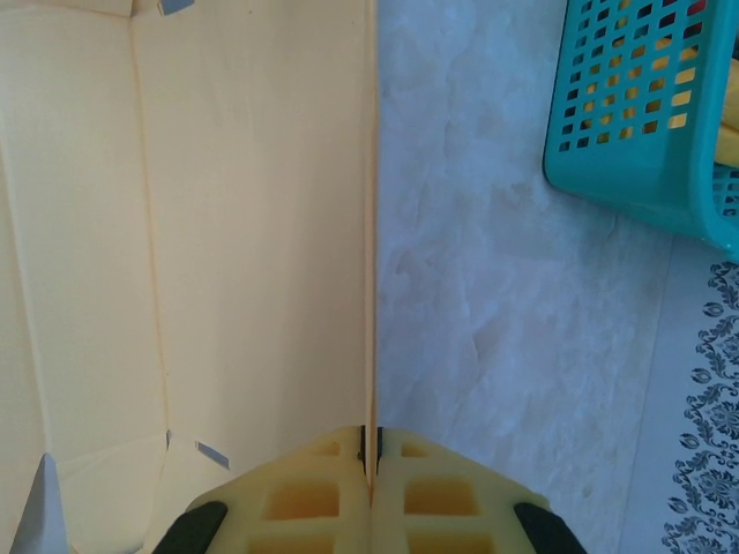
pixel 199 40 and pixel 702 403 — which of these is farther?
pixel 702 403

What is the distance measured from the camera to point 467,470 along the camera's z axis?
0.236 ft

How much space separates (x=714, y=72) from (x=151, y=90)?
8.94 inches

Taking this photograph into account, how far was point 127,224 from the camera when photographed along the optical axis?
0.533 feet

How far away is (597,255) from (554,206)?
0.071m

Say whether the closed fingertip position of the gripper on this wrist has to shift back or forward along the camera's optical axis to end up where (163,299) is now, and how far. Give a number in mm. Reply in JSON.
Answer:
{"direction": "forward", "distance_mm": 79}

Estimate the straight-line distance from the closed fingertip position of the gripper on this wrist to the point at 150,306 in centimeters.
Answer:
11.6

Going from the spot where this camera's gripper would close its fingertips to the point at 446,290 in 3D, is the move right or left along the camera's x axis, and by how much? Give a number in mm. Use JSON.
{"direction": "right", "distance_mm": 43}

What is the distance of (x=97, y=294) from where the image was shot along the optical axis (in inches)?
6.26

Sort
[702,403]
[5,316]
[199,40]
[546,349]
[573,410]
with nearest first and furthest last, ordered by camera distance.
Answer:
1. [5,316]
2. [199,40]
3. [546,349]
4. [573,410]
5. [702,403]

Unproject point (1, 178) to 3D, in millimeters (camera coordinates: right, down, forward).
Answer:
(-114, -32, 139)

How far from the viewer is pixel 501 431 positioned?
0.998 feet

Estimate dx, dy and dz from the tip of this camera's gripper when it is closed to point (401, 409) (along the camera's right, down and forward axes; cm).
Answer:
(1.7, 3.4, 15.5)

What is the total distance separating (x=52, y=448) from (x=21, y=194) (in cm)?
8.6

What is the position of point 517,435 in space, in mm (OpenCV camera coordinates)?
(103, 107, 316)

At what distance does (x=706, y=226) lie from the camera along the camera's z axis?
0.659 feet

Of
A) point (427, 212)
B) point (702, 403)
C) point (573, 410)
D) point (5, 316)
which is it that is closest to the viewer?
point (5, 316)

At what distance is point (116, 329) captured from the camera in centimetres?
16.4

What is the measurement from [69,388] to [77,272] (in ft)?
0.133

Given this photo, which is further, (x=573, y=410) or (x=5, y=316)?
(x=573, y=410)

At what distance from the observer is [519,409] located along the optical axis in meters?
0.313

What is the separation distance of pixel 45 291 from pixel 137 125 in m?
0.065

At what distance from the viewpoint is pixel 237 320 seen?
16.8 cm

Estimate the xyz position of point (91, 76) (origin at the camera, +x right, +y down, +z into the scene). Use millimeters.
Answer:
(-93, -69, 150)

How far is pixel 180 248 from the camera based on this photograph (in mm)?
169

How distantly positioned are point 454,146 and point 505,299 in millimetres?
103

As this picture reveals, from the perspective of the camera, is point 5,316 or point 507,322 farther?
point 507,322
